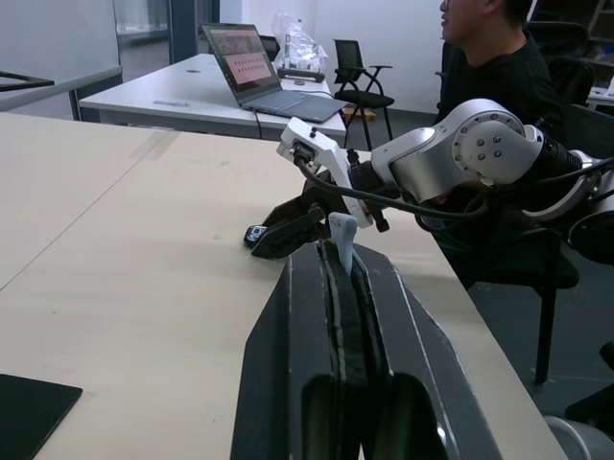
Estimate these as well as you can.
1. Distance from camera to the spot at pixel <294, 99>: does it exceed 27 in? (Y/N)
Y
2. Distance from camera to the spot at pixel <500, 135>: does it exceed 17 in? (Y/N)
N
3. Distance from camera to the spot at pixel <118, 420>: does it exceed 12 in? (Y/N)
N
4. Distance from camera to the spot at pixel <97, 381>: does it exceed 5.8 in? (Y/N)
Y
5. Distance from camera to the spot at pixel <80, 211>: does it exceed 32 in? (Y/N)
N
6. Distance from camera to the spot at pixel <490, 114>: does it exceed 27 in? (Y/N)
N
